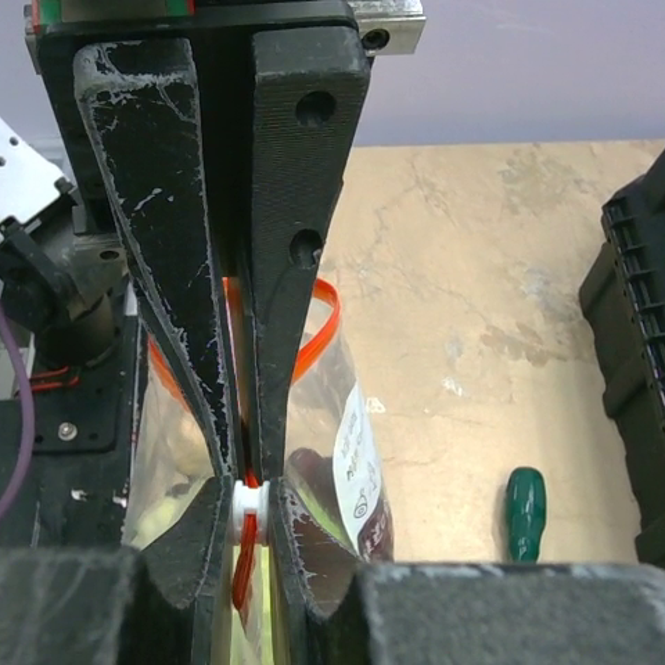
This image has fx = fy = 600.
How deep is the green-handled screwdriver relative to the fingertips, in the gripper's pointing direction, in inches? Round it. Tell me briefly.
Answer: The green-handled screwdriver: 5 inches.
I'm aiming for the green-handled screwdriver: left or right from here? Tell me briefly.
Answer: Right!
